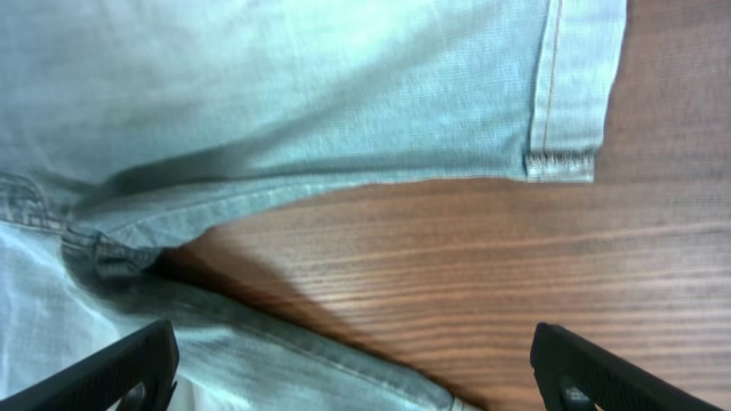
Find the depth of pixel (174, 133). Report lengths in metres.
0.229 m
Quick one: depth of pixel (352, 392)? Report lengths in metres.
0.247 m
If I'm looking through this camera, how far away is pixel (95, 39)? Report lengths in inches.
8.7 in
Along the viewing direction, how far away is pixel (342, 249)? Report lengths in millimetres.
230 mm
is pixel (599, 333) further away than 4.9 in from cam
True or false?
True
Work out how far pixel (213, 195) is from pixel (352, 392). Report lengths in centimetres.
15.8 cm
